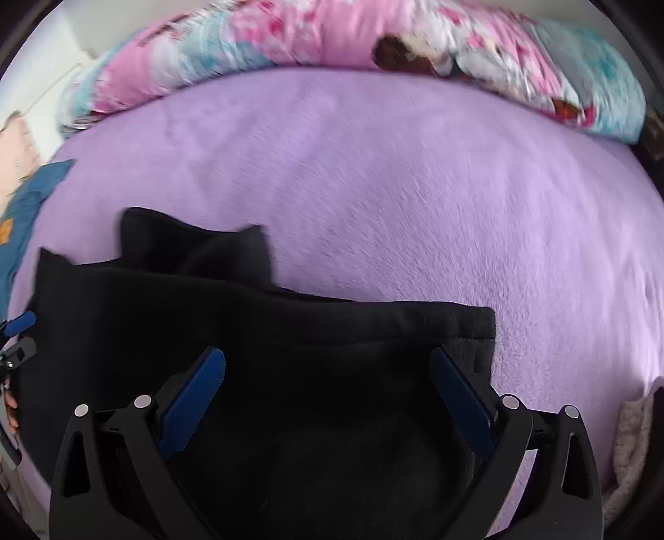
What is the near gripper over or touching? Black fabric
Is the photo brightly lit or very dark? The scene is brightly lit, though the black areas show little detail.
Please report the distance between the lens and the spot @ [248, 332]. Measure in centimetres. That's 14.6 centimetres.
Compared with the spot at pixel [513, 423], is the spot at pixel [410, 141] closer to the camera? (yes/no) no
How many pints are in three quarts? There are six pints in three quarts.
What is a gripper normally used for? Grasping and moving objects
